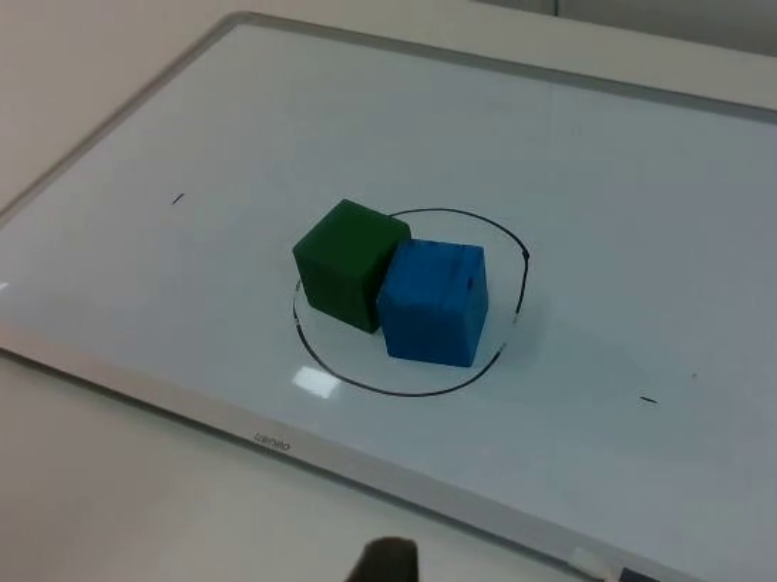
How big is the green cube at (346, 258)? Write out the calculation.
True size ≈ 6.6 cm
Opposite edges: (326, 314), (365, 208)
Apparent size = √((365 − 326)² + (314 − 208)²) = 113 px
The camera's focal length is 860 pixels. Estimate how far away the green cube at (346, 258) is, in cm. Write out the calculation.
Depth = focal length × true size ÷ apparent size = 860 × 6.6 ÷ 113 = 50.2 cm
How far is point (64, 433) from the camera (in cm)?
48.7
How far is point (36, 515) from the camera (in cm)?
45.3
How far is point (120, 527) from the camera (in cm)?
44.5
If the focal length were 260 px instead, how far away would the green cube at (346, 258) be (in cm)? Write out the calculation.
Depth = focal length × true size ÷ apparent size = 260 × 6.6 ÷ 113 = 15.2 cm
